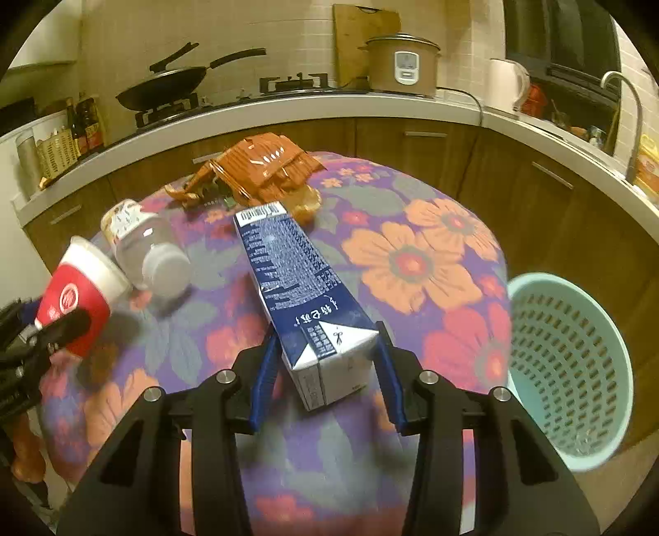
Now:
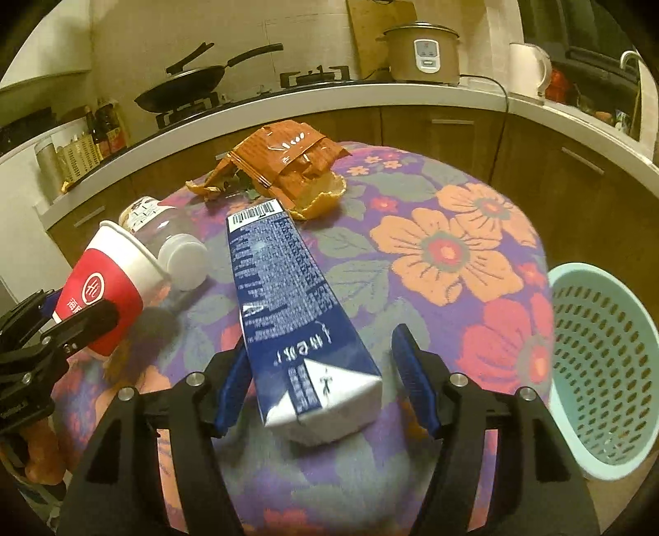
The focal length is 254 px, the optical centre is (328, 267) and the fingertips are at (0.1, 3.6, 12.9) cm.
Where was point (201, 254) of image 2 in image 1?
[183, 263]
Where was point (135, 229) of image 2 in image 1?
[119, 236]
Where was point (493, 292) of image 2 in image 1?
[454, 302]
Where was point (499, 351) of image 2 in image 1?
[459, 355]
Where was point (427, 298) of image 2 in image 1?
[393, 307]
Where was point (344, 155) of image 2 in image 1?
[320, 169]
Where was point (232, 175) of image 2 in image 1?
[211, 182]
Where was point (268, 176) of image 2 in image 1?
[248, 188]
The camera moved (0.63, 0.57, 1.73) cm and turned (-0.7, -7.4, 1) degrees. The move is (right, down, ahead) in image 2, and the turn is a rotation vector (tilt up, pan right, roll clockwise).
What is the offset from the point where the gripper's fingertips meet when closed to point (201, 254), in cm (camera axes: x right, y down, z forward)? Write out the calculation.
In image 1: (183, 263)
Lens distortion: too large to triangulate
Depth by eye ≈ 17.5 cm
Right of the camera ≈ -9.7 cm
Down from the camera ≈ -1.0 cm
Offset = (right, down, depth) - fingertips = (-9.7, -1.0, 17.5) - (0.1, 3.6, 12.9) = (-9.8, -4.6, 4.6) cm
Between the fingers? no
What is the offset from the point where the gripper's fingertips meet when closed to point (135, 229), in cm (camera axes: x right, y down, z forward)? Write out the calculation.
In image 1: (119, 236)
Lens distortion: too large to triangulate
Depth by eye ≈ 17.7 cm
Right of the camera ≈ -17.3 cm
Down from the camera ≈ -3.4 cm
Offset = (right, down, depth) - fingertips = (-17.3, -3.4, 17.7) - (0.1, 3.6, 12.9) = (-17.4, -7.0, 4.8) cm
Between the fingers? no
